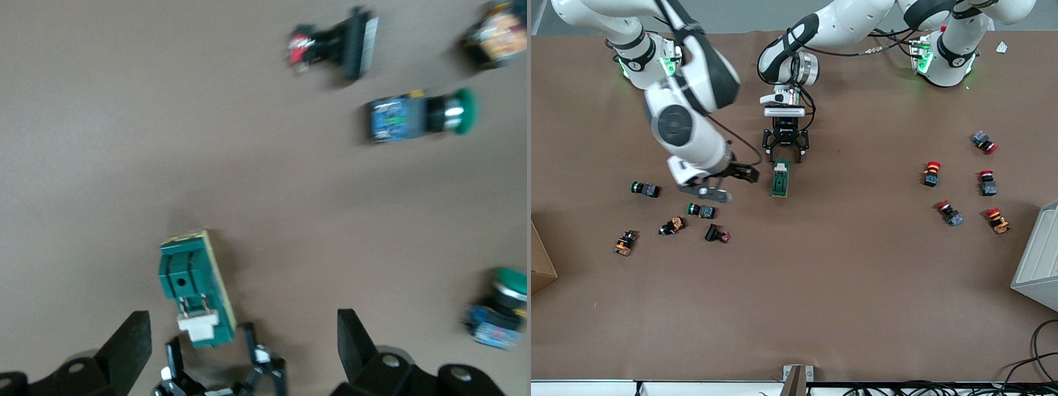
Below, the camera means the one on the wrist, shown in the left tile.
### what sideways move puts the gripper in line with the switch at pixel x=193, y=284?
left by 2.2 inches

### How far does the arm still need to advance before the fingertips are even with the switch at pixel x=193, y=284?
5.1 inches

